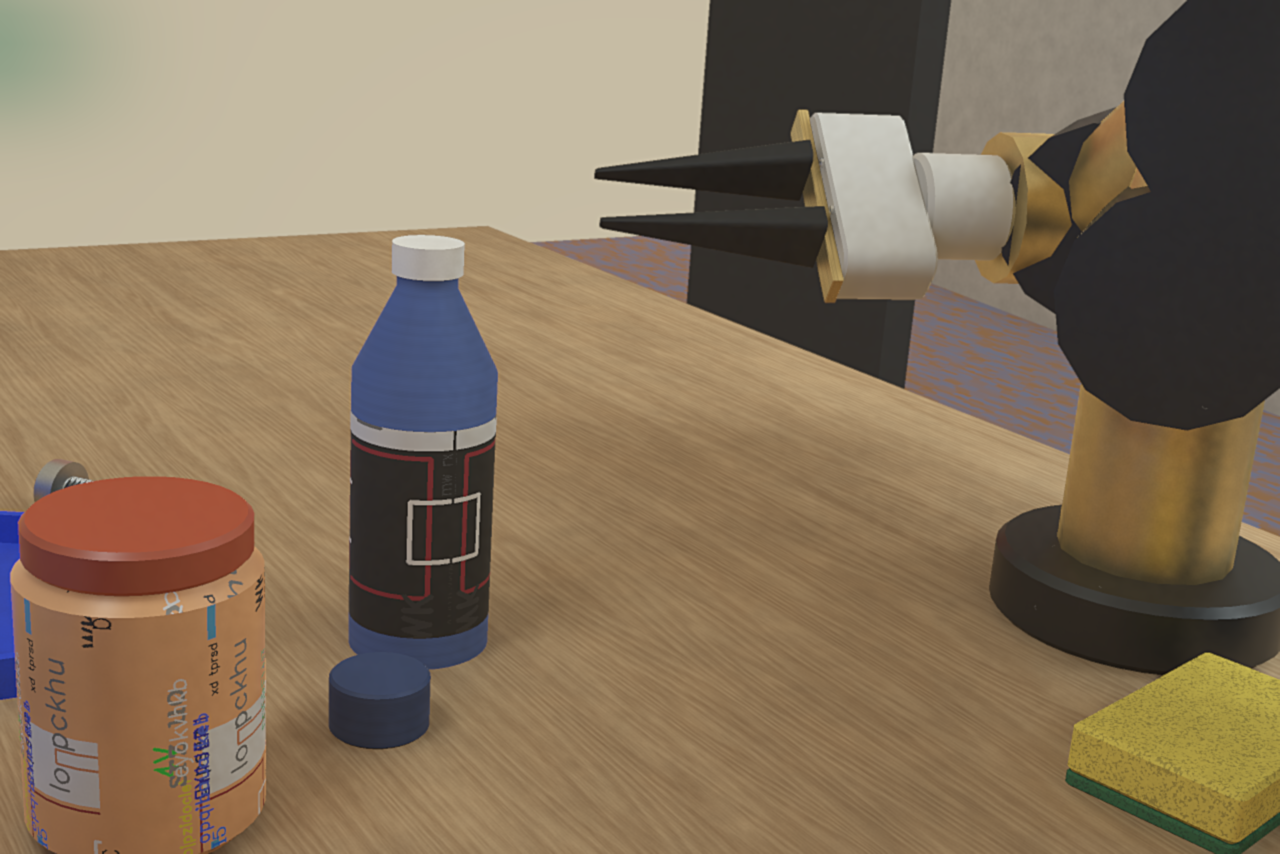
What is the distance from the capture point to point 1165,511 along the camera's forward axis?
2.415 feet

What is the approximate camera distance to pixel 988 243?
2.849 feet

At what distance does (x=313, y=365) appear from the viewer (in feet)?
3.715

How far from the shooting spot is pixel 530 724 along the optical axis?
64.8 centimetres

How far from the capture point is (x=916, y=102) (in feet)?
9.423

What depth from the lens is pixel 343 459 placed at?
0.944 metres

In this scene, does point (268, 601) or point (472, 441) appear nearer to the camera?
point (472, 441)

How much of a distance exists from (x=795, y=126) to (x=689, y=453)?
21.9 centimetres

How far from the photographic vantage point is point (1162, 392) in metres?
0.705

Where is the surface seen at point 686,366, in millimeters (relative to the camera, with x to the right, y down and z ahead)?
(35, -46, 1197)

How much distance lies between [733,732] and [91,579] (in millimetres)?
273

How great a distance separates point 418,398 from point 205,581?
0.159 m

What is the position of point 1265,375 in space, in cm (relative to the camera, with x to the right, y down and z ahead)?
(27.1, -2.2, 68.7)

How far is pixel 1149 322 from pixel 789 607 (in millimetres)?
218

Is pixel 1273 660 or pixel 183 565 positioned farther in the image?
pixel 1273 660

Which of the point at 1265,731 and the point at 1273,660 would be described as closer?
the point at 1265,731

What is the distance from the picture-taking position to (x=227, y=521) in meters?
0.528
